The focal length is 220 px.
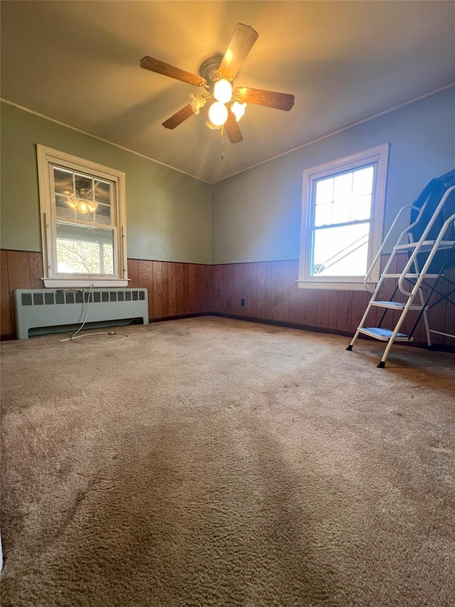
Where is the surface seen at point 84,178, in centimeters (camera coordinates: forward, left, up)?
(281, 179, 157)

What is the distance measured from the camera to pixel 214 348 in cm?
206

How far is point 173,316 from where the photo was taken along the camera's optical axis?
3.71 meters

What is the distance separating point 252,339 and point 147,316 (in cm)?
169

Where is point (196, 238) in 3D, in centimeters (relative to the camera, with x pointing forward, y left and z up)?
(396, 55, 116)

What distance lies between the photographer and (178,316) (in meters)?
3.77

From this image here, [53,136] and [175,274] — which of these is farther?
[175,274]

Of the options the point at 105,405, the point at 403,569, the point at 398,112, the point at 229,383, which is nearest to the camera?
the point at 403,569

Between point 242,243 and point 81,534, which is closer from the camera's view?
point 81,534

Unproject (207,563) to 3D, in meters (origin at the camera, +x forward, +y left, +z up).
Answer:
(0.46, 0.04, -0.54)

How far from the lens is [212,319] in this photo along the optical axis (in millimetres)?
3820

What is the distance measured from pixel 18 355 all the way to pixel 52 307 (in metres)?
0.82

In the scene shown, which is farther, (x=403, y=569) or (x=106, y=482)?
(x=106, y=482)

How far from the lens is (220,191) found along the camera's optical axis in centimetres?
395

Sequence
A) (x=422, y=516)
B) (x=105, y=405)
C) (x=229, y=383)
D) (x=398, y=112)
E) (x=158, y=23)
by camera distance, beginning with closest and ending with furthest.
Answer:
(x=422, y=516) → (x=105, y=405) → (x=229, y=383) → (x=158, y=23) → (x=398, y=112)

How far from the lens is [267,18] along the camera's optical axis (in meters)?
1.53

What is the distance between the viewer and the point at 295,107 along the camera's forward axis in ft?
7.46

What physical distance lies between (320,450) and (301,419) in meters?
0.19

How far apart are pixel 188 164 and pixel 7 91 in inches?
78.5

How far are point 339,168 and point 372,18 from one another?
1233 millimetres

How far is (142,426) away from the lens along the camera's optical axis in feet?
2.99

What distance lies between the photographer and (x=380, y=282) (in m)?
1.94

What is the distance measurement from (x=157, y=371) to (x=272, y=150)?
315cm
